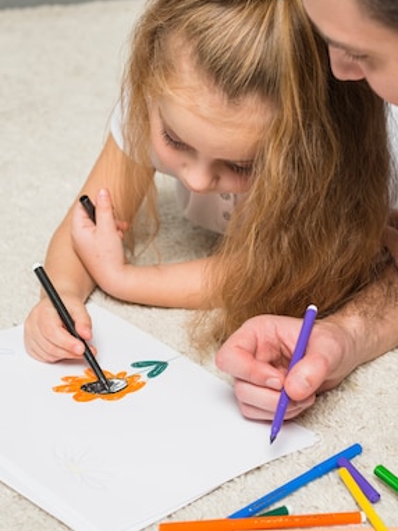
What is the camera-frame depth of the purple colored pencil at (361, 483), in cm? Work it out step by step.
Edges: (339, 458), (378, 502)
Physical span across the view: about 4.9 cm
Span in the image = sqrt((378 - 339)^2 + (502 - 458)^2) = 59 px
Focal length: about 1170 px
Distance from the camera = focal length * physical span / span in the image = 1170 * 4.9 / 59 = 97.2 cm
